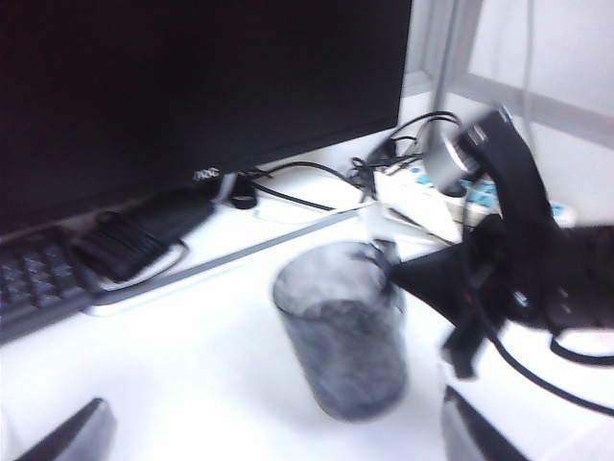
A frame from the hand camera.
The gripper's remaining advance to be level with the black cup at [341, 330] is 13 cm.
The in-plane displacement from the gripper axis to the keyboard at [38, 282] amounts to 25 cm to the left and 16 cm down.
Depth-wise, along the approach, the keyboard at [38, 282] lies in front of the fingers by 26 cm.
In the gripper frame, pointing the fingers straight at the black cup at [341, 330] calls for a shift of 2 cm to the right and 9 cm down.
